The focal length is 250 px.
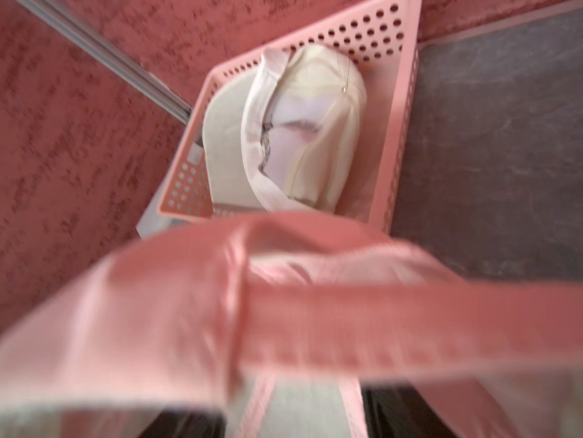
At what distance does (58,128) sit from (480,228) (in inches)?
27.82

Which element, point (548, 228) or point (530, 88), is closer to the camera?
point (548, 228)

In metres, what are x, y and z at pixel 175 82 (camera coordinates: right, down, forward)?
(-0.279, -0.305, 0.584)

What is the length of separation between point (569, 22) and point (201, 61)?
0.530 m

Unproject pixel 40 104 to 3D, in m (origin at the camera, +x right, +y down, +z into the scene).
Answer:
(-0.478, -0.202, 0.461)

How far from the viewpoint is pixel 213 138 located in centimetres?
35.3

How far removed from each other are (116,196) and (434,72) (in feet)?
2.159

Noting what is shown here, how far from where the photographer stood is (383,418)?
6.8 cm

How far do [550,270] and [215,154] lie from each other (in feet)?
1.214

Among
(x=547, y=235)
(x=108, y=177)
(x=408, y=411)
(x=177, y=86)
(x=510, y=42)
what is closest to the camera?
(x=408, y=411)

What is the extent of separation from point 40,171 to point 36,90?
139mm

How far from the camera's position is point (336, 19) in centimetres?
28.5

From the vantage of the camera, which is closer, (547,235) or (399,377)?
(399,377)

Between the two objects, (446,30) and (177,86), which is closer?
(446,30)

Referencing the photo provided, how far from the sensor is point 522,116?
22.0 centimetres

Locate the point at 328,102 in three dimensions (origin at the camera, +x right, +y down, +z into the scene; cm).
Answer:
(4.3, -12.8, 28.5)

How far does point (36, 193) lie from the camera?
470 millimetres

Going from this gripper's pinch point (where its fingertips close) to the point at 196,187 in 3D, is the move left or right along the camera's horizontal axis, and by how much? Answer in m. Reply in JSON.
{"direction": "left", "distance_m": 0.161}

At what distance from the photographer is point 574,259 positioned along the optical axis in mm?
177

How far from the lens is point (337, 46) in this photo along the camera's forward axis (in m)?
0.315

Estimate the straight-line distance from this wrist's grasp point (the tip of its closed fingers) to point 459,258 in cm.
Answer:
18.9

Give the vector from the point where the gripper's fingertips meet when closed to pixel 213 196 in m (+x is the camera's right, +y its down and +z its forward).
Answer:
(-0.116, -0.080, 0.265)

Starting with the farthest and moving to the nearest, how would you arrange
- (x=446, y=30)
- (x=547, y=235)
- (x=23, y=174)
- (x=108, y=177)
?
(x=108, y=177), (x=23, y=174), (x=446, y=30), (x=547, y=235)

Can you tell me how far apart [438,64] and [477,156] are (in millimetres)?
123

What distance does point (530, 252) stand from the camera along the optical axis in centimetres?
19.1

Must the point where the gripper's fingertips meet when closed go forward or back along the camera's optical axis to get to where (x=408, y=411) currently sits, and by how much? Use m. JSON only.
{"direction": "back", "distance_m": 0.031}

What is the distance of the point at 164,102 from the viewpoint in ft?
2.044
